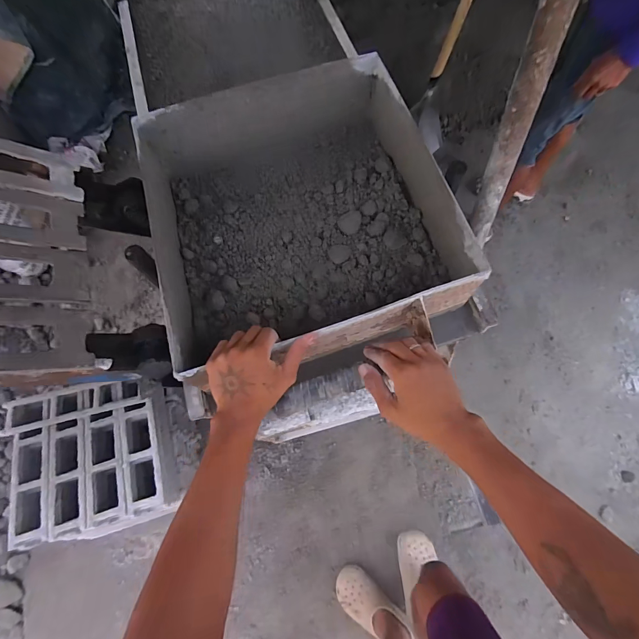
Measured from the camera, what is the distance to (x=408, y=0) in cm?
196.7

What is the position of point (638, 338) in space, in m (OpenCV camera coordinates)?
(1.312, 0.080, 1.484)

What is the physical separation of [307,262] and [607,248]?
5.561 ft

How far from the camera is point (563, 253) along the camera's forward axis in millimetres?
1646

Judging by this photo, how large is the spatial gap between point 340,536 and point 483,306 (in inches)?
39.90

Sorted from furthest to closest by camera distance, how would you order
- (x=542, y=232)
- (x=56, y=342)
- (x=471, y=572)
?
(x=542, y=232) > (x=471, y=572) > (x=56, y=342)

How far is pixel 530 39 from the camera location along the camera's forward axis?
17.63 inches

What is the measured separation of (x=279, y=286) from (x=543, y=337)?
4.309 feet

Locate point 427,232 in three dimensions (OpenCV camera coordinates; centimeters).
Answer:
(19.5, -15.6, 64.9)

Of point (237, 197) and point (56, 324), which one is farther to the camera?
point (237, 197)

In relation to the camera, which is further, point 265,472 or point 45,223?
point 265,472

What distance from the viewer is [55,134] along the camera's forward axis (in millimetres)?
2172

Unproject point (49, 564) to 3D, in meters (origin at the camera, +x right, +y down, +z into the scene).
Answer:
(-0.997, 0.903, 1.331)

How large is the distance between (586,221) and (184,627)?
6.799ft

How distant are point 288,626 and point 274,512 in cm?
34.8

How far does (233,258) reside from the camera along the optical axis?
2.107 ft

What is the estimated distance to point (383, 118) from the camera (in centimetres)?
71.3

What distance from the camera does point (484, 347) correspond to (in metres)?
1.47

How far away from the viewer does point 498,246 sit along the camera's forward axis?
1.65 metres

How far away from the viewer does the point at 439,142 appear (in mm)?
1874

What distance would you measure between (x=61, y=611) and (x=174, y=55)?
6.181 feet

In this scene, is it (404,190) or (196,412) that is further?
(404,190)

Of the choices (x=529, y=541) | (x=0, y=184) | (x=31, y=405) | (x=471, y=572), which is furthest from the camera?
(x=471, y=572)
